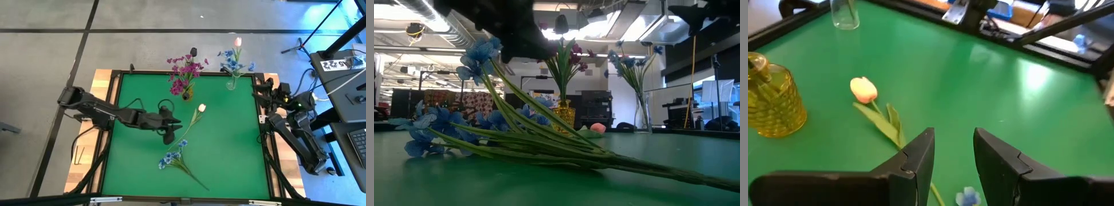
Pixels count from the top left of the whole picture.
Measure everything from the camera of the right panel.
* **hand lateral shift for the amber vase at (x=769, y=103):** left 196mm
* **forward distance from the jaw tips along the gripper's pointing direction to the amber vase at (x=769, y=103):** 99mm
